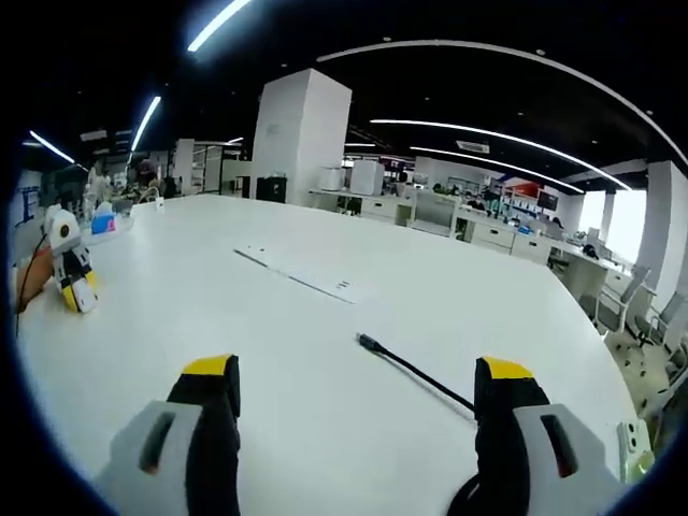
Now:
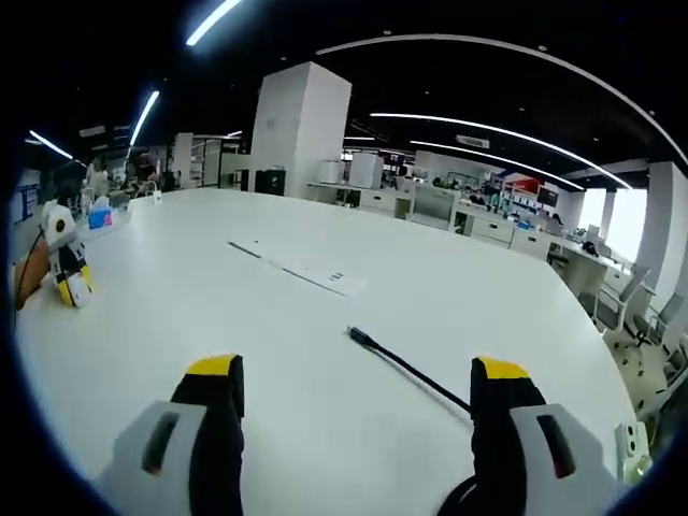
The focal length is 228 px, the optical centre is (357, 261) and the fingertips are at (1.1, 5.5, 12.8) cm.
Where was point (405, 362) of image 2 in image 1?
[415, 367]
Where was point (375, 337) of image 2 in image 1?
[383, 342]
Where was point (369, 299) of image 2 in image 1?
[375, 305]
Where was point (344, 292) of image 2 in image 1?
[351, 300]
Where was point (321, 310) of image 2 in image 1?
[329, 317]
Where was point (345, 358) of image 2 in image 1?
[351, 364]
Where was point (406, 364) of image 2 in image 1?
[416, 369]
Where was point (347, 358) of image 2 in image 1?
[353, 364]
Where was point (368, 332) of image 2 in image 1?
[376, 338]
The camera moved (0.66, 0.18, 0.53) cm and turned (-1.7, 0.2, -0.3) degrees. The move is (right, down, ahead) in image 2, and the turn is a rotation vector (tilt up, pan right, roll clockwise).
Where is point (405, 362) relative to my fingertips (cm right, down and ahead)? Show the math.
In image 1: (415, 367)
Lens distortion: small
Without the rotation = (415, 367) rotated by (1.7, -0.2, 0.3) degrees = (413, 359)
Shift in x = 413 - 405 = 8 px, too small to triangulate
Estimated depth ~ 17.8 cm
Right of the camera ~ 4.2 cm
Down from the camera ~ 8.7 cm
From the fingertips = (right, down, depth) - fingertips = (4.2, 8.7, 17.8) - (1.1, 5.5, 12.8) = (3.1, 3.2, 5.0) cm
If I closed now, would that point be between the fingertips? no
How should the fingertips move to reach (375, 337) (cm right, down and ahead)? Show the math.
In image 1: (383, 342)
Lens distortion: small
Without the rotation = (383, 342) rotated by (1.7, -0.2, 0.3) degrees = (382, 335)
Shift in x = 382 - 375 = 7 px, too small to triangulate
Estimated depth ~ 21.8 cm
Right of the camera ~ 1.8 cm
Down from the camera ~ 7.5 cm
From the fingertips = (right, down, depth) - fingertips = (1.8, 7.5, 21.8) - (1.1, 5.5, 12.8) = (0.7, 2.0, 9.0) cm
If I closed now, would that point be between the fingertips? no
